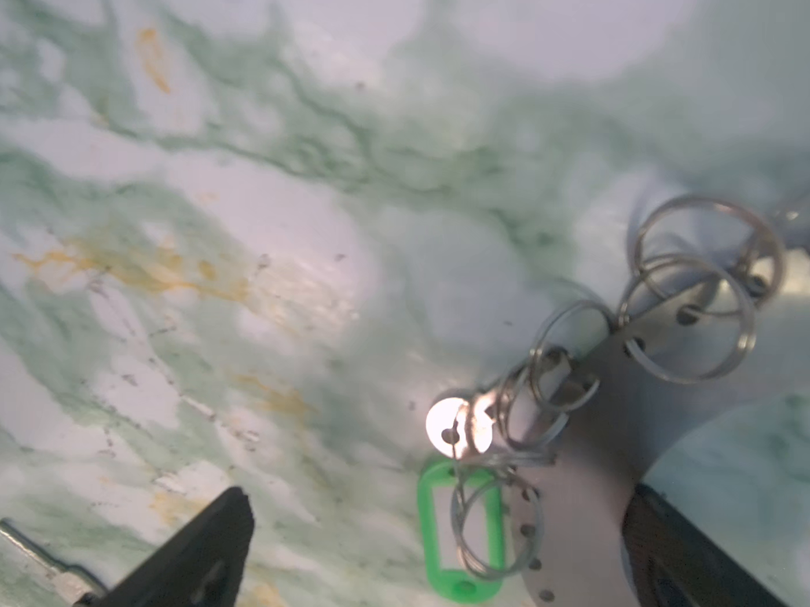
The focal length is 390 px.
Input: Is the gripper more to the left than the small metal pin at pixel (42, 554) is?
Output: No.
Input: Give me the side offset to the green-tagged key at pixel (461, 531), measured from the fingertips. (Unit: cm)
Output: 0.8 cm right.
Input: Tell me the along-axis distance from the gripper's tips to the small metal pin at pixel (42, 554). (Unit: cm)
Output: Around 3.7 cm.
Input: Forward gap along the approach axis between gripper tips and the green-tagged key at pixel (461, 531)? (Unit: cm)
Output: Around 0.6 cm.
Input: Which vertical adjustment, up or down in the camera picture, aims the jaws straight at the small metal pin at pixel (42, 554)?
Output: Down.
